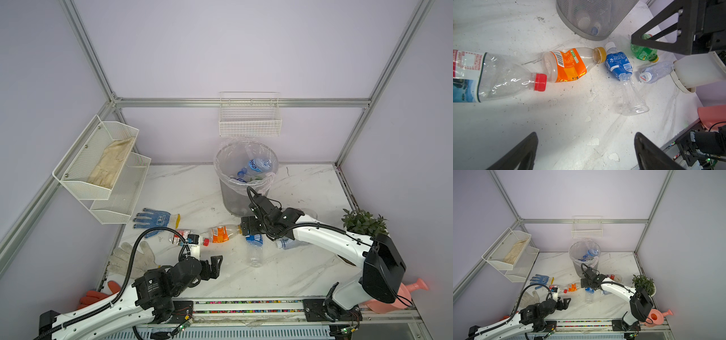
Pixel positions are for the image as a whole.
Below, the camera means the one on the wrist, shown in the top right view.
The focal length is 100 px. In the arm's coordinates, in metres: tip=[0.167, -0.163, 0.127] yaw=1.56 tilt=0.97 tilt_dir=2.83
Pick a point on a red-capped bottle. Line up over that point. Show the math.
Red-capped bottle: pixel (501, 76)
Spot straight below the gripper: (563, 135)
Error right in the image ≈ -0.110 m
Error up in the image ≈ 0.080 m
Image right, in the arm's axes = (cos(yaw), sin(yaw)) = (cos(1.56), sin(1.56)) = (0.011, 1.000)
Image up, in the arm's axes = (-sin(yaw), cos(yaw)) = (-1.000, 0.011)
Move = error right · image right + error up · image up = -0.110 · (0.011, 1.000) + 0.080 · (-1.000, 0.011) = (-0.081, -0.109) m
Target = tip + move = (0.167, -0.163) + (-0.081, -0.109) = (0.086, -0.272) m
Length of the move = √((-0.081)² + (-0.109)²) = 0.136 m
Lined up to begin with (within 0.02 m)? 0.136 ≥ 0.02, so no
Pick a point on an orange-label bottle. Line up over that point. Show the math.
Orange-label bottle: pixel (569, 65)
Spot straight below the gripper: (563, 135)
Error right in the image ≈ -0.003 m
Error up in the image ≈ 0.138 m
Image right, in the arm's axes = (cos(yaw), sin(yaw)) = (cos(1.56), sin(1.56)) = (0.011, 1.000)
Image up, in the arm's axes = (-sin(yaw), cos(yaw)) = (-1.000, 0.011)
Move = error right · image right + error up · image up = -0.003 · (0.011, 1.000) + 0.138 · (-1.000, 0.011) = (-0.138, -0.001) m
Target = tip + move = (0.167, -0.163) + (-0.138, -0.001) = (0.029, -0.164) m
Length of the move = √((-0.138)² + (-0.001)²) = 0.138 m
Lined up to begin with (within 0.02 m)? 0.138 ≥ 0.02, so no
